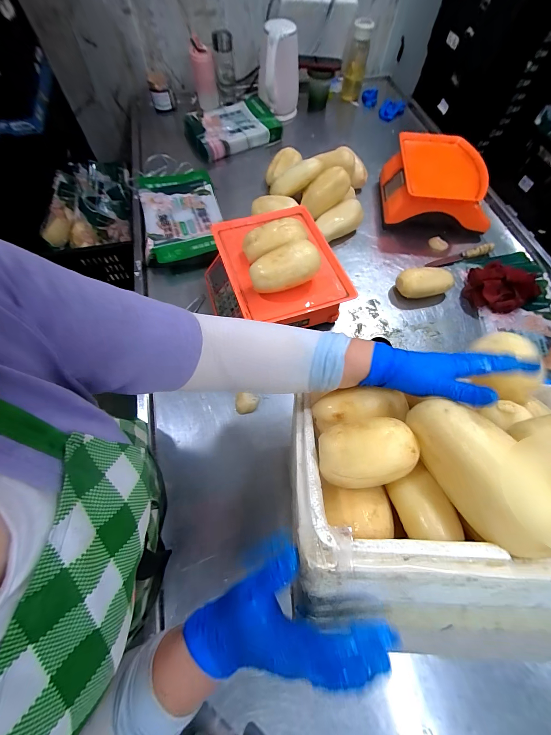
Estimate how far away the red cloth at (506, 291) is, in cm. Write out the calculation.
Edge pixels: (461, 291), (540, 291)
Physical span parallel to the image plane ≈ 20.3 cm
Span in the image = 540 - 461 = 79 px
Focal length ≈ 280 px
Distance from the camera = focal length · physical span / span in the image = 280 · 20.3 / 79 = 71.9 cm
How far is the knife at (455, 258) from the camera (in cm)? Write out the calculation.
Edge pixels: (424, 265), (494, 247)
Physical span parallel to the image plane ≈ 20.3 cm
Span in the image = √((494 - 424)² + (265 - 247)²) = 72 px
Distance from the camera = focal length · physical span / span in the image = 280 · 20.3 / 72 = 78.9 cm
